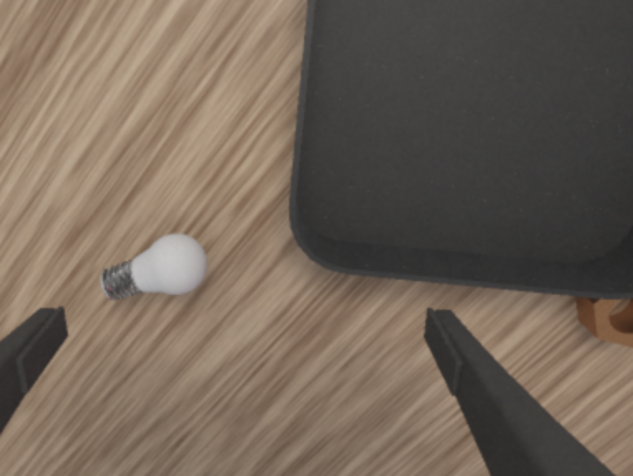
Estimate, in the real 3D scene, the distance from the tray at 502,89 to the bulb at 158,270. Going straight from the tray at 502,89 to the bulb at 158,270 covers 17.0 cm.
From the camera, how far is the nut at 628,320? The camera sees the nut at 628,320 at a depth of 25.3 cm.
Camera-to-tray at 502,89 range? The camera's distance to the tray at 502,89 comes out to 21.8 cm.
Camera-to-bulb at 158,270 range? The estimated depth of the bulb at 158,270 from the camera is 21.5 cm.
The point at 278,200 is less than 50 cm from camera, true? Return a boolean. true
